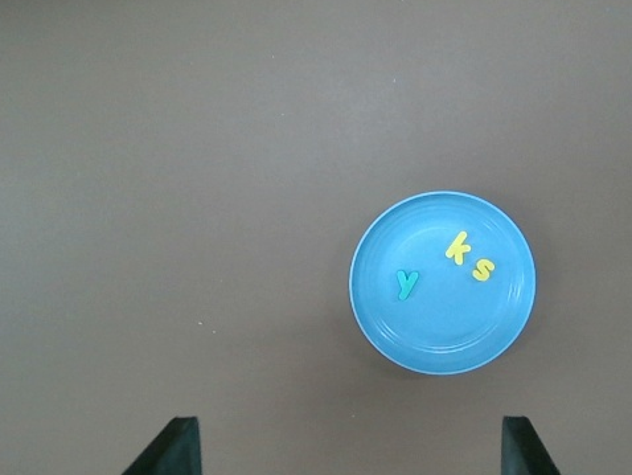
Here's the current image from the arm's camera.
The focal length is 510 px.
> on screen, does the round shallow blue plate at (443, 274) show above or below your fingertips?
above
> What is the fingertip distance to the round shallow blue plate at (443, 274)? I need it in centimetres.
40.2
